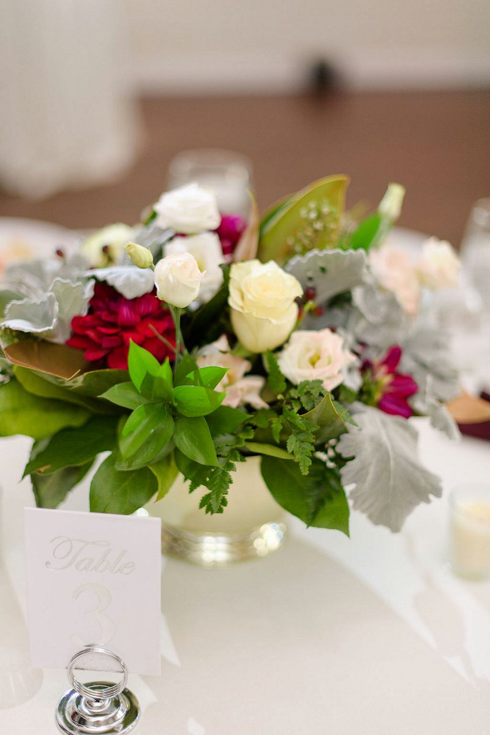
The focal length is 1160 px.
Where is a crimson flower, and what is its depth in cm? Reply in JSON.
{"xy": [122, 327], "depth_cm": 79.9}
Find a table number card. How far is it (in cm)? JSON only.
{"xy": [93, 585], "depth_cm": 76.4}
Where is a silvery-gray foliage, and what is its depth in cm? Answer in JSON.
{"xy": [385, 467], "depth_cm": 81.4}
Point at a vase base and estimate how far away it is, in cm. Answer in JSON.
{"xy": [222, 544], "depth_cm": 90.1}
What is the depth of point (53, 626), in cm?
77.2
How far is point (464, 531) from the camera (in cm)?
90.2
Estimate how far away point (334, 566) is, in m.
0.92
